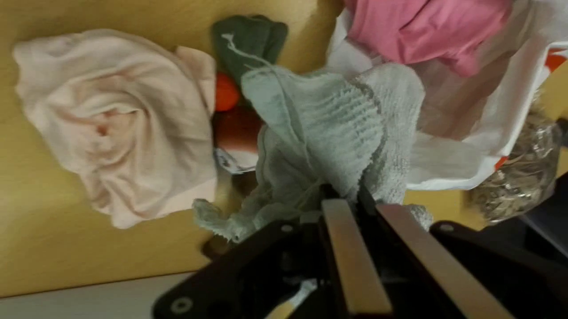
1. Depth reading at the gray cloth at (329,132)?
A. 14.3 cm B. 23.1 cm
A
2. From this vantage point, how far off is the spot at (21,65)?
A. 17.3 cm B. 29.7 cm
B
3. Which has the lower depth value, the spot at (247,227) or the spot at (164,35)?
A. the spot at (164,35) B. the spot at (247,227)
B
4. what depth is the spot at (13,179) at
A. 76.9 cm B. 349.2 cm C. 163.9 cm D. 36.1 cm
D
5. What's the camera-distance offset of the spot at (531,165) beyond the spot at (155,297)?
A. 17.5 cm B. 5.2 cm C. 2.8 cm D. 9.5 cm
A
